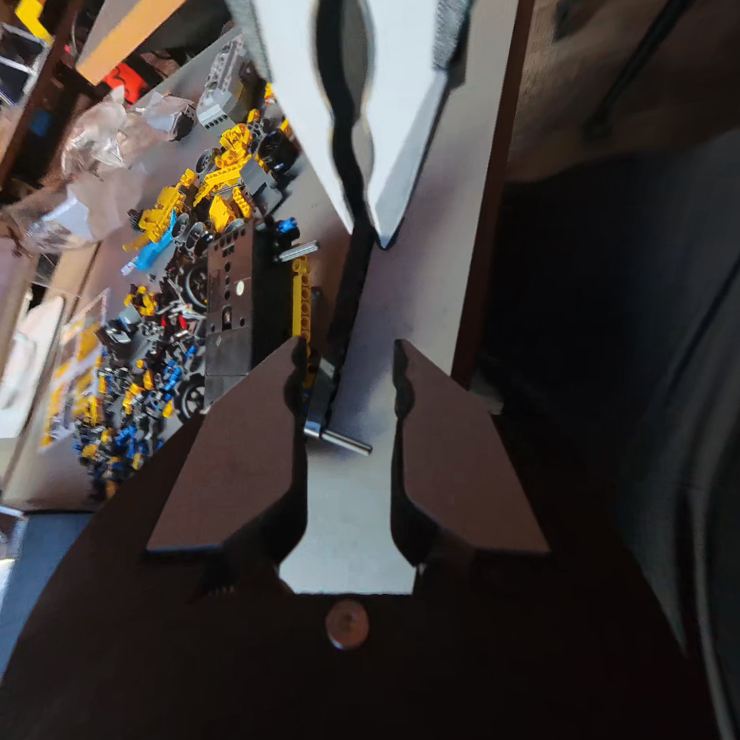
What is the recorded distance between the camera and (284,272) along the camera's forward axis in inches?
7.78

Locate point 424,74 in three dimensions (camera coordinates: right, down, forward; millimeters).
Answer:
(15, -84, 105)

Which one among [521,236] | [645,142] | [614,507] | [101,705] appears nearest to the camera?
[101,705]

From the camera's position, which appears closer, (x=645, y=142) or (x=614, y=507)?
(x=614, y=507)

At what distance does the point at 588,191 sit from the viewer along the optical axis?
0.901 ft

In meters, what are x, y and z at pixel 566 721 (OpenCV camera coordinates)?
(0.023, 0.041, 0.042)

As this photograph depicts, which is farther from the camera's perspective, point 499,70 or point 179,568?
point 499,70

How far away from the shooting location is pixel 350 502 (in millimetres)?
194

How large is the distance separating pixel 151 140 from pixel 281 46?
0.509m

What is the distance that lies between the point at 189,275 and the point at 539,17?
1461mm

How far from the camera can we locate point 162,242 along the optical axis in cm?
39.8

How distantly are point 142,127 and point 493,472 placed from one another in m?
0.656

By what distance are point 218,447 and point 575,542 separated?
75 mm

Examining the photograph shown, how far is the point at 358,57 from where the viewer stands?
0.140 metres

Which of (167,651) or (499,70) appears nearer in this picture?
(167,651)

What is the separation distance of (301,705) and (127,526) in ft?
0.145

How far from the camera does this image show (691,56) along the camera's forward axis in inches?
33.42

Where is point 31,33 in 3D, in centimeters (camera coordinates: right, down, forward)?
(-139.9, -137.2, 141.1)

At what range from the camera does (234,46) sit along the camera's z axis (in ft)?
1.250

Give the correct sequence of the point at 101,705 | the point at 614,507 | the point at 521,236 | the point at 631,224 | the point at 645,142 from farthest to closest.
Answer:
the point at 645,142 → the point at 521,236 → the point at 631,224 → the point at 614,507 → the point at 101,705

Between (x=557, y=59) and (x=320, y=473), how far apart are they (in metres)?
1.349

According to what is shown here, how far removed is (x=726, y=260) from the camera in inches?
8.46

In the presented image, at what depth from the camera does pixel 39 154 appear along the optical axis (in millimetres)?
1377
